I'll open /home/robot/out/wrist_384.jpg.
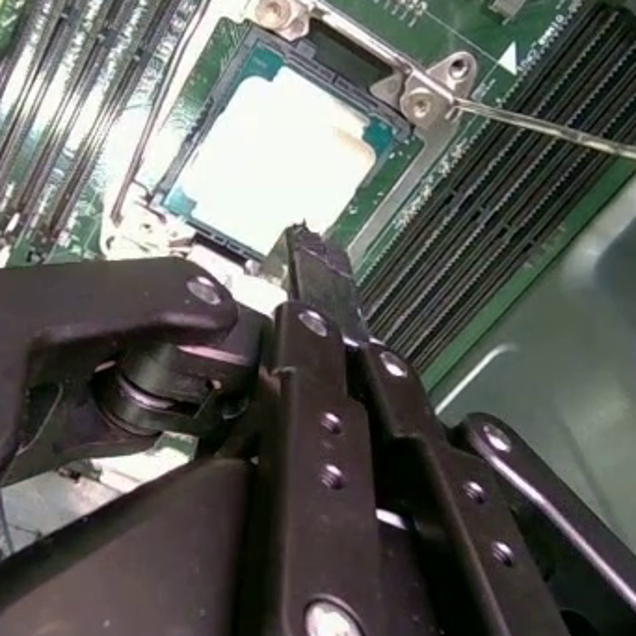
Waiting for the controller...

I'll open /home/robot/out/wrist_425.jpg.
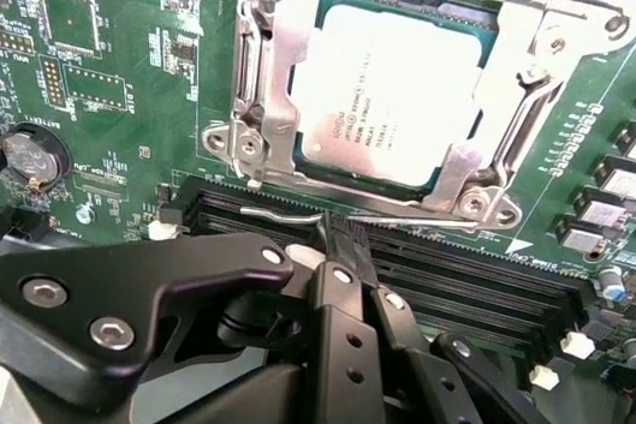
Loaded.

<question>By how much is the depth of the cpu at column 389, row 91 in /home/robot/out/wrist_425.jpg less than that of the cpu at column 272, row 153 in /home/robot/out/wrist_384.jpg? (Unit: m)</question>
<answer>0.076 metres.</answer>
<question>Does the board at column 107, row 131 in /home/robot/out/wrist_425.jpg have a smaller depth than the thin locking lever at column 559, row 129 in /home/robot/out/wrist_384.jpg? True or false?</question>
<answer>True.</answer>
